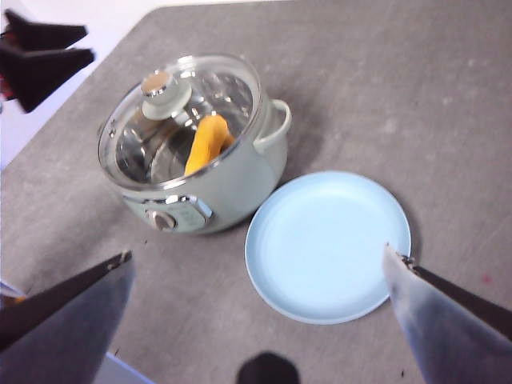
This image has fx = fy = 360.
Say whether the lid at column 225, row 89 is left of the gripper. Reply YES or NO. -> YES.
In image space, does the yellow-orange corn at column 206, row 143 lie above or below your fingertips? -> In the photo, the yellow-orange corn at column 206, row 143 is above the fingertips.
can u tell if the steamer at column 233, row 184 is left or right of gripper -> Left!
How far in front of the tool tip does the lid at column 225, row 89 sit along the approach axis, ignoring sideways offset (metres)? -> About 0.439 m along the axis.
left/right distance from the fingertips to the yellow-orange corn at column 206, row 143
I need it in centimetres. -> My estimate is 7.8 cm to the left.
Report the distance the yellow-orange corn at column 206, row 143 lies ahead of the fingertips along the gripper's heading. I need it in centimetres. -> About 38.4 cm, forward only.
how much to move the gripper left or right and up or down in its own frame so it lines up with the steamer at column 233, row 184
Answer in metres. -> It's 0.035 m to the left and 0.079 m down.
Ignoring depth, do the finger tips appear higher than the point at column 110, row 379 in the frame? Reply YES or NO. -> YES.
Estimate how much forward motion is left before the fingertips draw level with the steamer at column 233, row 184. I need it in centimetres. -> Still 29.6 cm.
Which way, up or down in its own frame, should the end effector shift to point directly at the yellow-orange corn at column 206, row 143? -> Shift down.
